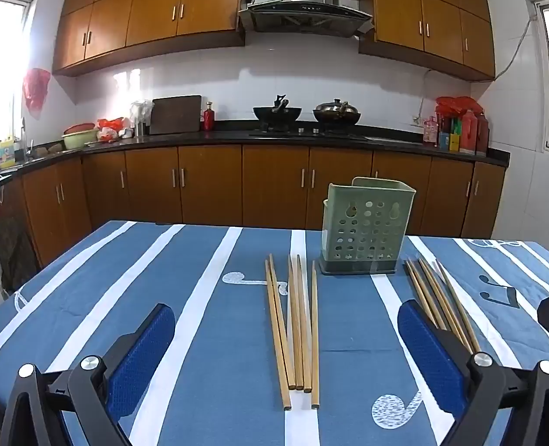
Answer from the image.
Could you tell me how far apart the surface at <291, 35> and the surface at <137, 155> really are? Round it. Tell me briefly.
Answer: Just about 1.4 m.
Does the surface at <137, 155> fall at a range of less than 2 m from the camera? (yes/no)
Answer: yes
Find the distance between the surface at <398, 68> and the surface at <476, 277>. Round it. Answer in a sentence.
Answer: The distance is about 2.0 m.
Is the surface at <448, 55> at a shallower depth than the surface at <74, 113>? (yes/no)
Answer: yes
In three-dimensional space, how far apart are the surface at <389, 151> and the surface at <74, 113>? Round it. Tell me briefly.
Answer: Roughly 2.7 m.
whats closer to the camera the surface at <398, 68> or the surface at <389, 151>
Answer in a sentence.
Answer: The surface at <389, 151> is closer.
